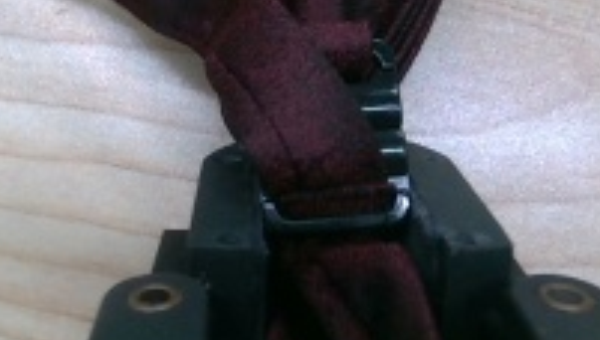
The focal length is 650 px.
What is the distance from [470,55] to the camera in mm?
117

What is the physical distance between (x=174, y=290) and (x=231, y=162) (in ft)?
0.148

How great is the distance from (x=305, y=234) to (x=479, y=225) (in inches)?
0.86

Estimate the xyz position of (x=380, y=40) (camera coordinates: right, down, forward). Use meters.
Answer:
(0.012, -0.019, 0.095)

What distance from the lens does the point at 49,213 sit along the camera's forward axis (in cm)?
11.3

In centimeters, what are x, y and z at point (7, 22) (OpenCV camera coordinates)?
(-5.4, -2.7, 11.6)

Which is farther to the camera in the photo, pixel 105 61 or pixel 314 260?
pixel 105 61

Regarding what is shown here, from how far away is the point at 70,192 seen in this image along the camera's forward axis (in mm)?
114

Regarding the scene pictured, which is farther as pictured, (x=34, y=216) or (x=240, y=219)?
(x=34, y=216)

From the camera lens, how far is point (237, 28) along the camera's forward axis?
89 millimetres

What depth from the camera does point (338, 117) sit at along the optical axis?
8.6 cm

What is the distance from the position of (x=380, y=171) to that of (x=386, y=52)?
1.9cm

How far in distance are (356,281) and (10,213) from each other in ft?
0.218

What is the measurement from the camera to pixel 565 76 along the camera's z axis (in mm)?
117

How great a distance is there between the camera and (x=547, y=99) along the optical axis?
0.116m

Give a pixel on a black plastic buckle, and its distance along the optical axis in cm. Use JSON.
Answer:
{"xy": [335, 207], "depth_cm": 8.5}

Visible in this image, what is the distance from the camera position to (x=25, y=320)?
4.39 inches
